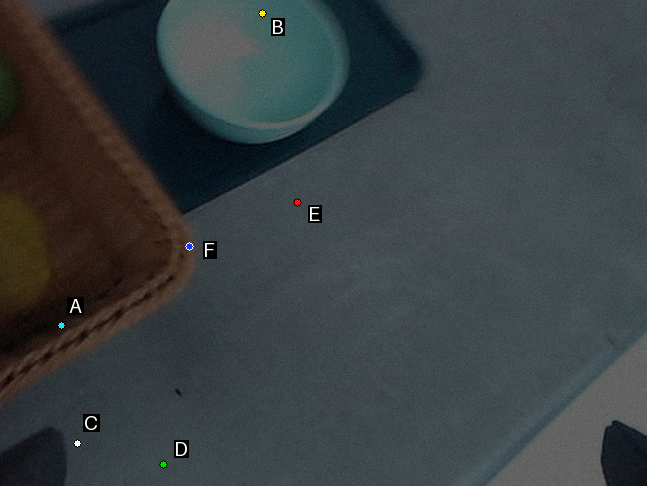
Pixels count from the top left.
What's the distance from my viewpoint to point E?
About 51.3 centimeters from the camera.
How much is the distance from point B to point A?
That's roughly 26.1 centimeters.
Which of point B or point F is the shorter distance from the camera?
Point F sits closer.
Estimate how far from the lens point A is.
Roughly 40.2 centimeters.
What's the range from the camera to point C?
41.0 centimeters.
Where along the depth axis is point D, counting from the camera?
41.8 centimeters, roughly.
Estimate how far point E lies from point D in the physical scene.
I'd say 19.8 centimeters.
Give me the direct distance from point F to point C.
~12.8 centimeters
